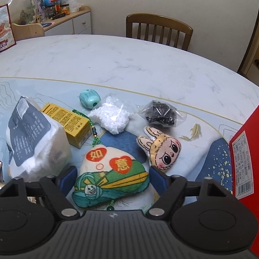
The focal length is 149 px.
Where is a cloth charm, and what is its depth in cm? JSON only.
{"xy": [112, 177], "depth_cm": 12.2}
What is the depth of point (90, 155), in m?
0.14
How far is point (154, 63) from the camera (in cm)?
33.8
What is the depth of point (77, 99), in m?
0.25
